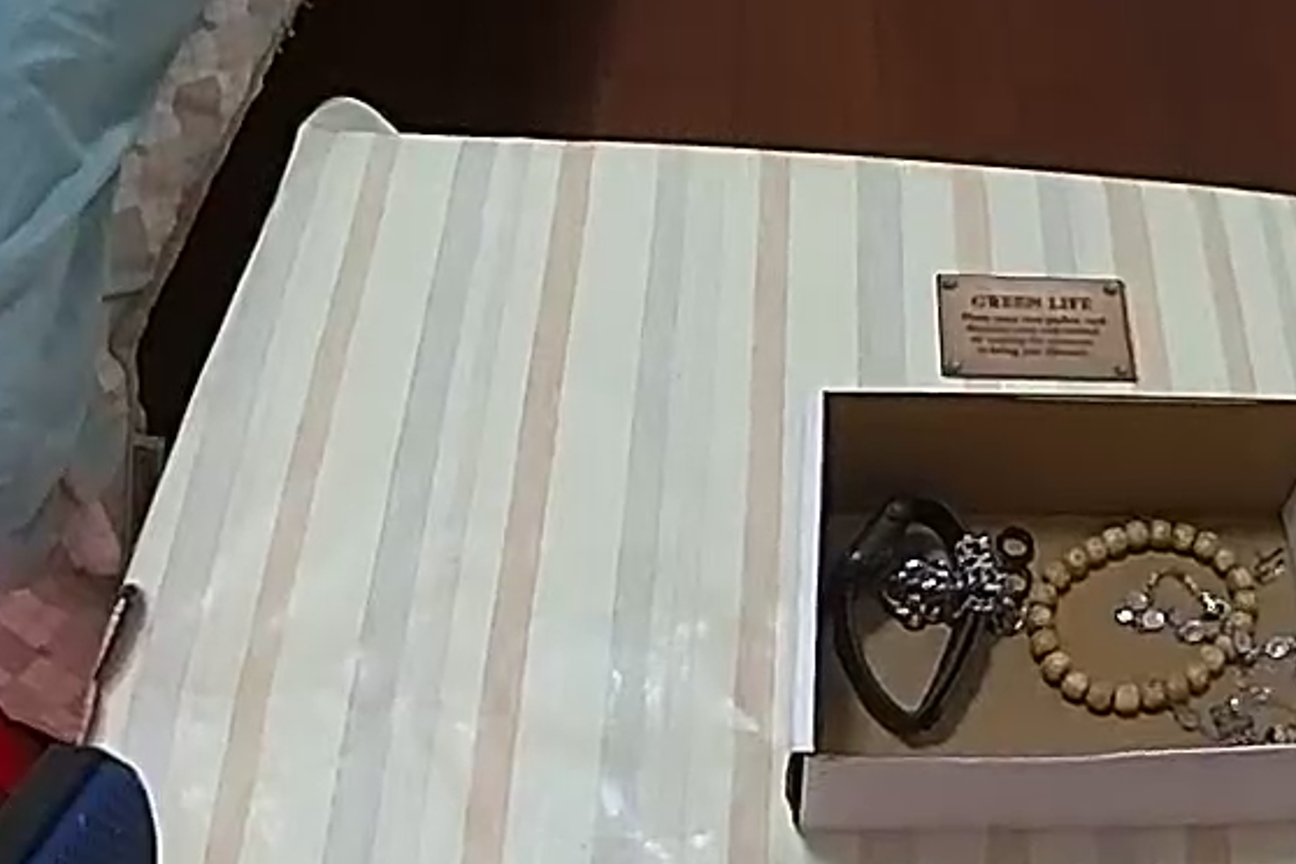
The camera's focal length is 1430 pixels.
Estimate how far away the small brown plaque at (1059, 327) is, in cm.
56.4
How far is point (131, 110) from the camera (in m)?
0.565
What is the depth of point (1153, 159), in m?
1.215
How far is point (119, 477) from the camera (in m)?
0.564
